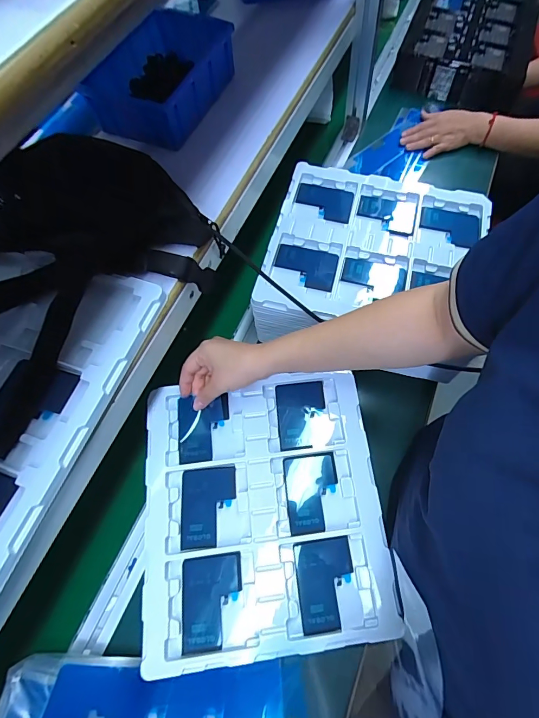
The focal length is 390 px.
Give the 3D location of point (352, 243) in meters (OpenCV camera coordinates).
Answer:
(0.127, -0.172, 0.574)

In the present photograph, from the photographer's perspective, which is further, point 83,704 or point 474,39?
point 474,39

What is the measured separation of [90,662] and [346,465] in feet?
1.229

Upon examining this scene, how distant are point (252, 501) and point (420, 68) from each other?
0.944 meters

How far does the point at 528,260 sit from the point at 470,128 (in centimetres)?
73.7

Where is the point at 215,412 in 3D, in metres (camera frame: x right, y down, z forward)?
(-0.069, 0.070, 0.526)

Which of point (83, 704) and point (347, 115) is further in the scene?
point (347, 115)

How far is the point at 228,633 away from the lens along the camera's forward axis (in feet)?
1.404

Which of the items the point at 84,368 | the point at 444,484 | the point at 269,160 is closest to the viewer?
the point at 444,484

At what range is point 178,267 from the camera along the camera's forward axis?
43.3 centimetres

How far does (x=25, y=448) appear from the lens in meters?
0.364

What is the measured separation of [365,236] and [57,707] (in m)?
0.679

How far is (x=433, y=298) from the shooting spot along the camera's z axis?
379mm

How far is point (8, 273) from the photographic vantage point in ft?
1.501

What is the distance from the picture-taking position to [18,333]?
0.414 meters

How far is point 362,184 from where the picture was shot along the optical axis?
0.616m

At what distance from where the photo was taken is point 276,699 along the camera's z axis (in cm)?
45.1

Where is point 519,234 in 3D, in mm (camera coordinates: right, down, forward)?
(170, -84, 252)

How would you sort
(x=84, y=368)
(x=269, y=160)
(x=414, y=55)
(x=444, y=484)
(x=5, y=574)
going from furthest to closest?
(x=414, y=55), (x=269, y=160), (x=84, y=368), (x=5, y=574), (x=444, y=484)

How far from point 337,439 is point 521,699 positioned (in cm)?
33.1

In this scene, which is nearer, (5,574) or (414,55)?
(5,574)

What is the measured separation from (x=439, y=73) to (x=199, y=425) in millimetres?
891

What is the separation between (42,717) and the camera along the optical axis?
425 mm
